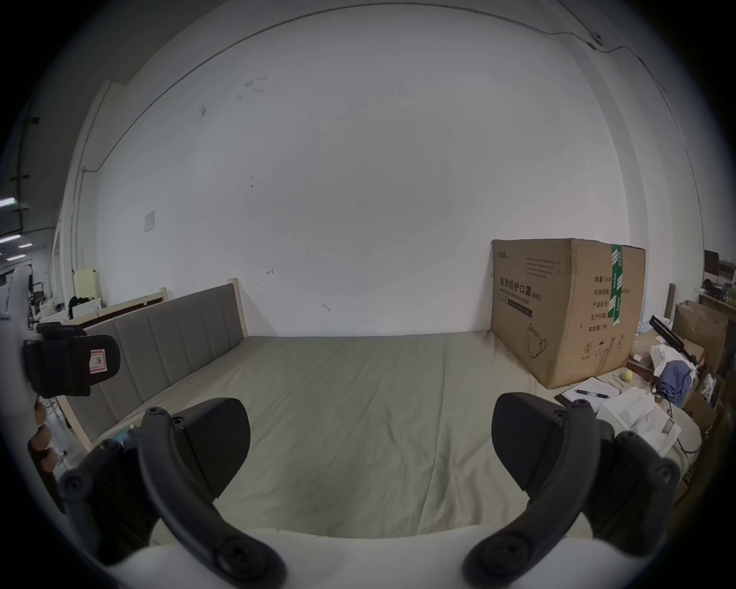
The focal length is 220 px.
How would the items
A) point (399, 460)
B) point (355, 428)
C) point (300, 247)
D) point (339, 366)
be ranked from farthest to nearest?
point (300, 247) → point (339, 366) → point (355, 428) → point (399, 460)

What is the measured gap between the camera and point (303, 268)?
1174mm

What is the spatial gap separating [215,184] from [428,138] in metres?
1.36

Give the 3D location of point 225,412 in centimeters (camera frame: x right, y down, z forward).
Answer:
(-5.9, 4.9, 6.9)

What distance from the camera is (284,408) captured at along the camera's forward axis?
1.962 ft

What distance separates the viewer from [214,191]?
1124mm

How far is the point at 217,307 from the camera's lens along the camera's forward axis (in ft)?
3.35

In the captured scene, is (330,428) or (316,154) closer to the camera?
(330,428)

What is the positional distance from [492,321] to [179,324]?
159.7cm

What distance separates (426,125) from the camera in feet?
3.04

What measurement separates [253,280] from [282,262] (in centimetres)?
23.8

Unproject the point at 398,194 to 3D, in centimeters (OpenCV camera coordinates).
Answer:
(16.0, -51.3, 104.0)

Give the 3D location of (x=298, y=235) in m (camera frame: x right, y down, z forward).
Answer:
(-0.385, -0.328, 1.140)

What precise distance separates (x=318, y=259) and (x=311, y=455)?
3.094 feet

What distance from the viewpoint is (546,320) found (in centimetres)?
58.9

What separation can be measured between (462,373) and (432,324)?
1.460 feet

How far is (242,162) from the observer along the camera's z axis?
3.515ft

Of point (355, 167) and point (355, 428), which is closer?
point (355, 428)

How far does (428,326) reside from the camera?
1159mm

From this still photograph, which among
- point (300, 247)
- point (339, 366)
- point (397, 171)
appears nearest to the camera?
point (339, 366)

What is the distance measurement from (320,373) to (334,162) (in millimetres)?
1054

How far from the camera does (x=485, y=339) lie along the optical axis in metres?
0.99

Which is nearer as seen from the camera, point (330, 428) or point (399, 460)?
point (399, 460)
